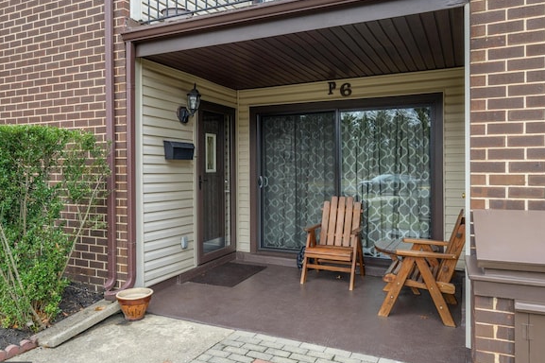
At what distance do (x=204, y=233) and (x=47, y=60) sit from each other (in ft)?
8.13

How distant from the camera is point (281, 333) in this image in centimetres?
292

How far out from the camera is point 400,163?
4579mm

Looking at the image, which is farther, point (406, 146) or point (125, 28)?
point (406, 146)

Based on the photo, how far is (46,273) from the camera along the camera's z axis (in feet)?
9.87

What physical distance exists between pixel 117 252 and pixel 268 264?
201 cm

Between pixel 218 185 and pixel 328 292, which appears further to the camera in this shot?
pixel 218 185

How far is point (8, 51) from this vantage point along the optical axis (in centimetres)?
423

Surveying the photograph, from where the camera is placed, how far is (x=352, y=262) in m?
3.97

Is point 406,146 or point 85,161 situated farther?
point 406,146

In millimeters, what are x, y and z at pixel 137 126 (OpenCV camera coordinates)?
(-1255, -513, 3663)

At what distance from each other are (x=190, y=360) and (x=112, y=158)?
1.95m

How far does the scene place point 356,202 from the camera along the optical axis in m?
4.48

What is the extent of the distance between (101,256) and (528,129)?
351 centimetres

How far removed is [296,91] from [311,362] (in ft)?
11.0

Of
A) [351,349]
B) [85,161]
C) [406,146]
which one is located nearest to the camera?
[351,349]

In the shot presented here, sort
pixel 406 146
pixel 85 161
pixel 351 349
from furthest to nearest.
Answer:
1. pixel 406 146
2. pixel 85 161
3. pixel 351 349

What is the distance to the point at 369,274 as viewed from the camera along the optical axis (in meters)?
4.49

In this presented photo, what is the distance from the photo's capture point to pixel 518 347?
1835 mm

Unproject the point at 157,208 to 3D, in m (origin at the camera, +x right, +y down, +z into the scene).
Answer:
(-1.14, 0.27, 3.91)

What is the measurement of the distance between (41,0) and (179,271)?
312 cm

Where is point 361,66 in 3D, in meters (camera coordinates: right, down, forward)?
(0.92, -1.19, 4.13)

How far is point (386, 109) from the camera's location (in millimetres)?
4609
